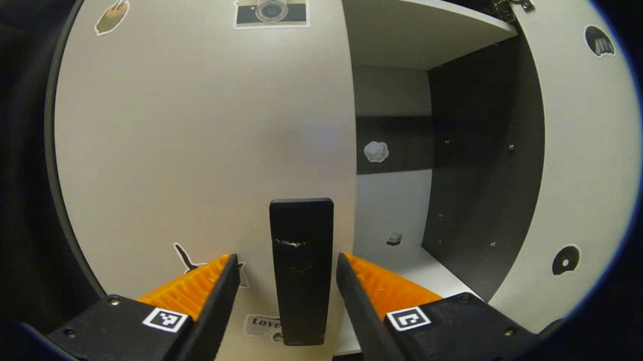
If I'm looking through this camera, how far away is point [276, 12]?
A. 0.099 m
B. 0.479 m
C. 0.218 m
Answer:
A.
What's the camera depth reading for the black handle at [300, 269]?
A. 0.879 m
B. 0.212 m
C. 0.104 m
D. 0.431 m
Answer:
C.
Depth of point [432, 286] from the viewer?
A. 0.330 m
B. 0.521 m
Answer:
A.
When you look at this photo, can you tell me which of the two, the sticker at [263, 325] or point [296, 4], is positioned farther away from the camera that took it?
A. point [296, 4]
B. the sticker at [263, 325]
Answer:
B.
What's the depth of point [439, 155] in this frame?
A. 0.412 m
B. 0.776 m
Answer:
A.
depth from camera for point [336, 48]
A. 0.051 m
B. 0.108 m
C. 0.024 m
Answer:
B.
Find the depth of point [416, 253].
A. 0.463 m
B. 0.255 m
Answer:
A.
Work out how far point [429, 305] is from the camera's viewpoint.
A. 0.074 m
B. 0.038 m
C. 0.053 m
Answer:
A.
